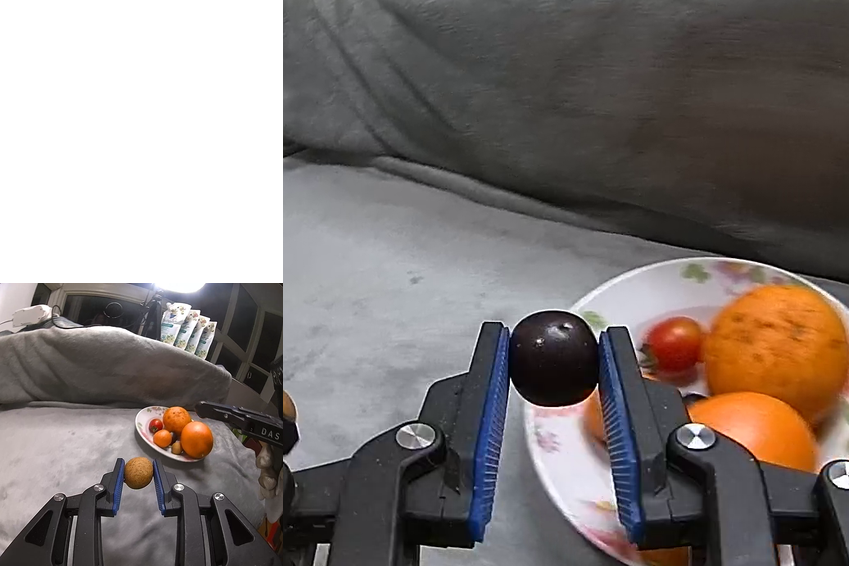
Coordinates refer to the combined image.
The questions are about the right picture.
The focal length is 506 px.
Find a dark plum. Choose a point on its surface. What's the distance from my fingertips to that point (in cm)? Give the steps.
Where the fingertips would meet: pixel (551, 351), depth: about 12.9 cm
Dark plum: pixel (553, 359), depth: about 11.4 cm
Forward = object depth - fingertip depth = 11.4 - 12.9 = -1.5 cm
Right of the fingertips: about 0.0 cm
Down from the fingertips: about -0.2 cm
Total distance = sqrt(forward^2 + right^2 + down^2) = sqrt((-1.5)^2 + 0.0^2 + (-0.2)^2) = 1.5 cm
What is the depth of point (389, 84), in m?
0.379
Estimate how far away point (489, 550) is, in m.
0.188
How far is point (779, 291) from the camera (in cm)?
21.3
